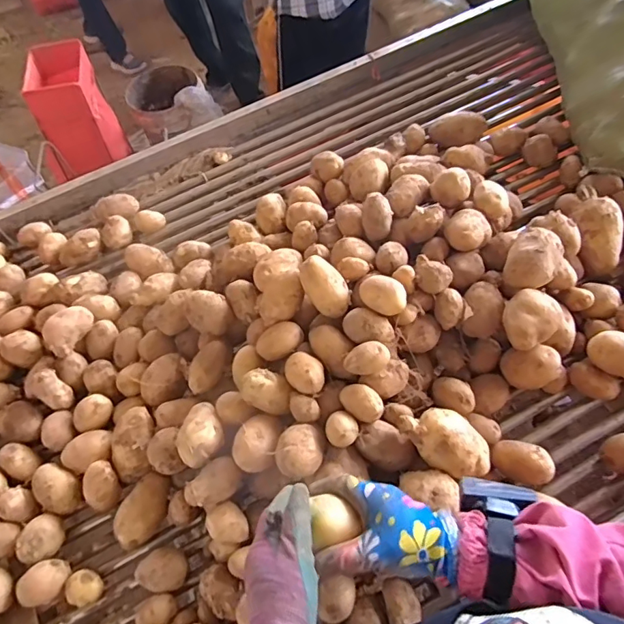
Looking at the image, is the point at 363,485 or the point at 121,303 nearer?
the point at 363,485

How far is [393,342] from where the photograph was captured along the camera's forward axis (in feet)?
2.17

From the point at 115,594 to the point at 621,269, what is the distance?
90.4 cm

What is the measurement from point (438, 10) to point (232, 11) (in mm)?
1000

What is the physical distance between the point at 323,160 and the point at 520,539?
0.73 m

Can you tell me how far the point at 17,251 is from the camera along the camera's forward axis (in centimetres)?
103.5

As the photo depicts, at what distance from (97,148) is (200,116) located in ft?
1.43

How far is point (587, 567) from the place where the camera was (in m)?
0.39

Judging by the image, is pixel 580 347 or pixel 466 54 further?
pixel 466 54

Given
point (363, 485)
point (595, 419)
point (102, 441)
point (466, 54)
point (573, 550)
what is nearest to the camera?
point (573, 550)

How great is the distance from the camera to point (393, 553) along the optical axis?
43.6 cm

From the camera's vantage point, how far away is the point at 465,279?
72.6 cm

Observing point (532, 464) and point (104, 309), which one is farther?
point (104, 309)

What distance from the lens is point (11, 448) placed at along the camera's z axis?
2.474 feet

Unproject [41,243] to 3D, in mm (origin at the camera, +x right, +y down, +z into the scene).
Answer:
(-520, -132, 951)

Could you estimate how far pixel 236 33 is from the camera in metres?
2.35

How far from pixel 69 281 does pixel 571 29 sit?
1.08 m

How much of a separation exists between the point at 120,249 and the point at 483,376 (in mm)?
704

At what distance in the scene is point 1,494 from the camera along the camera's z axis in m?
0.72

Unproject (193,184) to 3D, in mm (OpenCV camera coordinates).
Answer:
(-252, -272, 1038)

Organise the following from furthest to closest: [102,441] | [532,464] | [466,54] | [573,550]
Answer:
[466,54], [102,441], [532,464], [573,550]

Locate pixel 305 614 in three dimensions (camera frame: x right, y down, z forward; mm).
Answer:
(-5, 242, 407)

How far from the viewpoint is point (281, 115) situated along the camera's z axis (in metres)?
1.10
